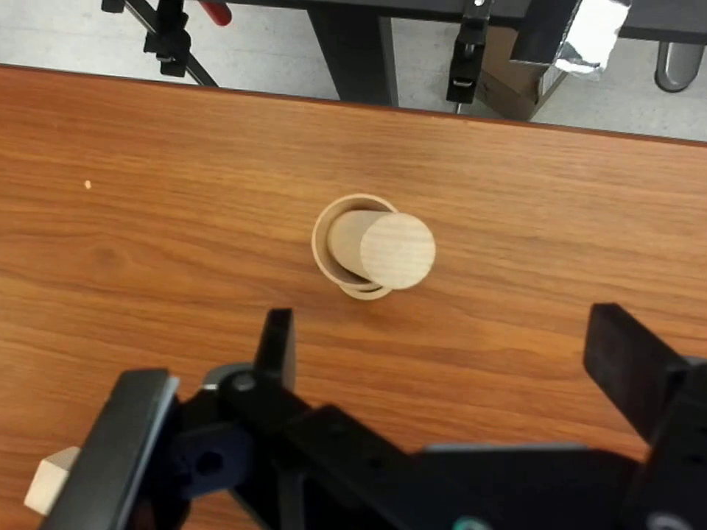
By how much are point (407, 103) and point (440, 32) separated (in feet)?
0.522

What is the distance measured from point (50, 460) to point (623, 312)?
0.317m

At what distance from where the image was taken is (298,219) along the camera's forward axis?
0.335 meters

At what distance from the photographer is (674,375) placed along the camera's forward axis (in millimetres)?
124

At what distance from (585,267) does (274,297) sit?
0.606 ft

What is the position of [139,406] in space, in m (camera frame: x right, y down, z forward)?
(-0.040, 0.026, 0.101)

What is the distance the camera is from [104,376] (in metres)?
0.342

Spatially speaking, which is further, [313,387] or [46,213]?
[46,213]

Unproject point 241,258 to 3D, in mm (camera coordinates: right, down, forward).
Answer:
(-70, -4, 337)

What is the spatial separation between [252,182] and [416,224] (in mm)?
165

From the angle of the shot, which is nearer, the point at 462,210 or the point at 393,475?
the point at 393,475

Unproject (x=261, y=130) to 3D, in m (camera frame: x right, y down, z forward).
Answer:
(-0.058, -0.086, 0.343)

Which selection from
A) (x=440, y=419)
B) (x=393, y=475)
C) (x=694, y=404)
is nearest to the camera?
(x=393, y=475)

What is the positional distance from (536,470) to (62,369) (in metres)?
0.337

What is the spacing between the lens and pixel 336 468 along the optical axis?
0.081m

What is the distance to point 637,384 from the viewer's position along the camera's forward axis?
0.444 ft

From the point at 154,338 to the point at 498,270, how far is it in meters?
0.216

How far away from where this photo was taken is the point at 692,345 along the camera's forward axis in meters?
0.302

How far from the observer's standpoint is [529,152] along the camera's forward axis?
322 mm

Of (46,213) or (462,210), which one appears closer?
(462,210)

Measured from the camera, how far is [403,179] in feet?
1.082

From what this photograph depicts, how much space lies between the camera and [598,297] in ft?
1.019

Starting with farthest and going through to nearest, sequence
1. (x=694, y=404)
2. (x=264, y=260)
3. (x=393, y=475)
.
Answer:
(x=264, y=260), (x=694, y=404), (x=393, y=475)
